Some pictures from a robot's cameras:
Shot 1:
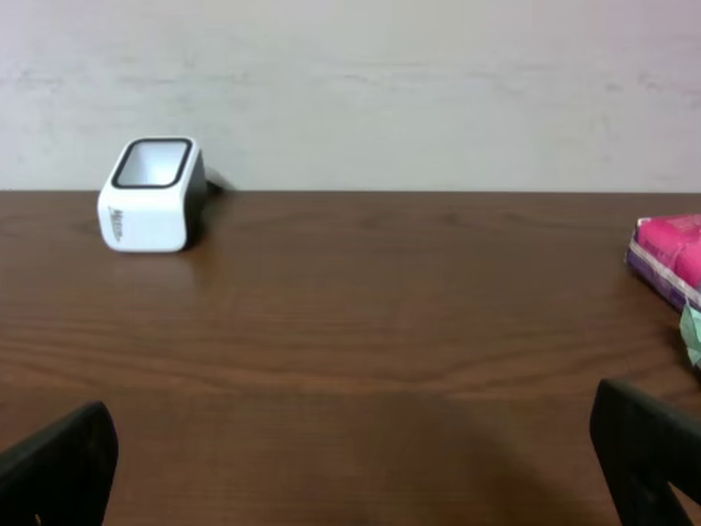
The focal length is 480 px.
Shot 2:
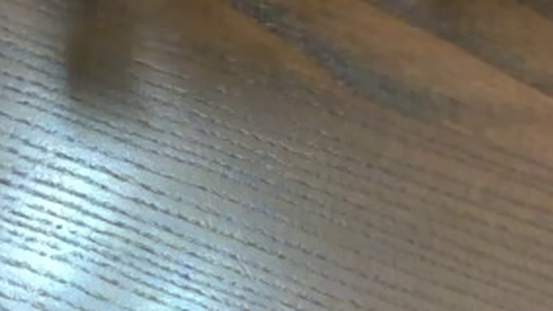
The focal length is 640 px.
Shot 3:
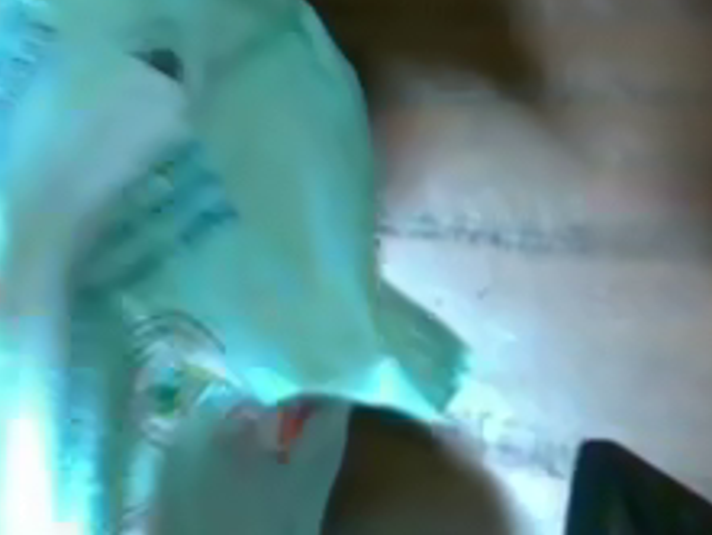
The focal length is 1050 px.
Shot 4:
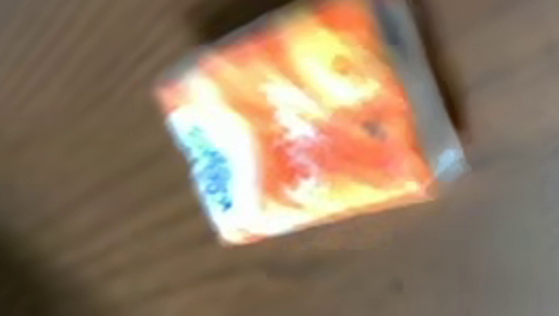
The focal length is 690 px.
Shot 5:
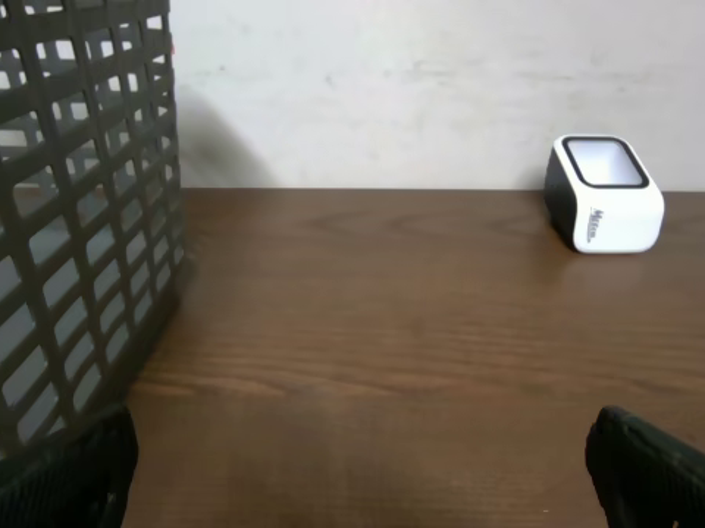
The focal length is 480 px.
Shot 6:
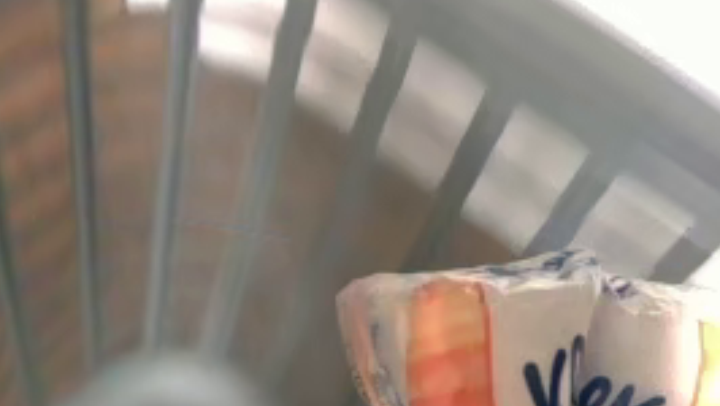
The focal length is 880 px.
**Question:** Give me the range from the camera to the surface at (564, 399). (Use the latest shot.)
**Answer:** 8 cm, roughly.

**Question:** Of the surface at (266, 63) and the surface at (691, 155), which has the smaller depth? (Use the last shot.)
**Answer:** The surface at (691, 155) is the nearer one.

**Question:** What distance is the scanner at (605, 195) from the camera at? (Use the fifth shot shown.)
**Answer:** Maybe 44 cm.

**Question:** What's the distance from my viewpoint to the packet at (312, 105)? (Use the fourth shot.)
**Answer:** It's roughly 17 cm from the lens.

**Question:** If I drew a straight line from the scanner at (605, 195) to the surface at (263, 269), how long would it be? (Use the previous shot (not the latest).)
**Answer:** The distance is about 33 cm.

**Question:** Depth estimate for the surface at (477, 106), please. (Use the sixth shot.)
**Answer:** Depth: 26 cm.

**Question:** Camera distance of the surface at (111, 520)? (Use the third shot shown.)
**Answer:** I'd estimate 10 cm.

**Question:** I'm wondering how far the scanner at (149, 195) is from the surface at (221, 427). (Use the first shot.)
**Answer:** They're about 25 cm apart.

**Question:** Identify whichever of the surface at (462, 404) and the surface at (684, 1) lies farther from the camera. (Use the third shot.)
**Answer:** The surface at (462, 404) is the farther one.

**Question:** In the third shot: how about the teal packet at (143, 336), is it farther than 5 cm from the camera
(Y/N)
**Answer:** Y.

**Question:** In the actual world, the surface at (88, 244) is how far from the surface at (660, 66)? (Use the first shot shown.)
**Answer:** 65 cm

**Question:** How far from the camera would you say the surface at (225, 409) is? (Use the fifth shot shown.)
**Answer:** The depth is 31 cm.

